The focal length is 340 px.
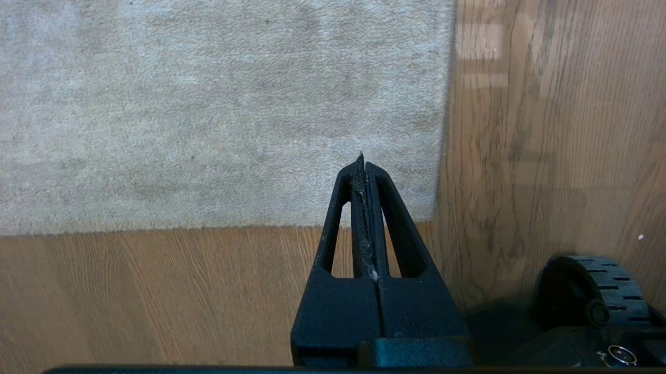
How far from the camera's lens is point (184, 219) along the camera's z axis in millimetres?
507

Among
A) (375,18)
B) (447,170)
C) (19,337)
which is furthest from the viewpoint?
(19,337)

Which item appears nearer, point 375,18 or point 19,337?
point 375,18

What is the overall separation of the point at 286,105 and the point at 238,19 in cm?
11.5

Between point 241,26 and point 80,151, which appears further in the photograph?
point 80,151

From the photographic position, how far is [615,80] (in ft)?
1.386

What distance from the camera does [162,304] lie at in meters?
0.583

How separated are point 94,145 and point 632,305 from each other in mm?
735

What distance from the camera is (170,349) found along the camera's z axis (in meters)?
0.618

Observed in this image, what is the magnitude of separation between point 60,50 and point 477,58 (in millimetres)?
528

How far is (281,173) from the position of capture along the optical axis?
47.2 centimetres

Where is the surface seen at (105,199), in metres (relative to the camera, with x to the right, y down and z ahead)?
(-0.345, 0.010, 0.505)

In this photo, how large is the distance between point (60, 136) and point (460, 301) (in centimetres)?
66.0

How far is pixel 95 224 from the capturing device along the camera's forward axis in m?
0.524

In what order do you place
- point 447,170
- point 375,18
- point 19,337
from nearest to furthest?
point 375,18
point 447,170
point 19,337

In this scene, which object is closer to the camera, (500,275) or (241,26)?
(241,26)

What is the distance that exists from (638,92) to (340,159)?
0.391 m

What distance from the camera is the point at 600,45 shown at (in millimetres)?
408

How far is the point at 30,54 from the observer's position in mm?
428

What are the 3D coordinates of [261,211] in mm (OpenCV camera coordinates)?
(-106, 28, 494)

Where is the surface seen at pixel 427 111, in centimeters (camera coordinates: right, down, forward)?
(12.1, -10.4, 43.3)

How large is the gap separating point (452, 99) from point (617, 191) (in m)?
0.283

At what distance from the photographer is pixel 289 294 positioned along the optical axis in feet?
1.849
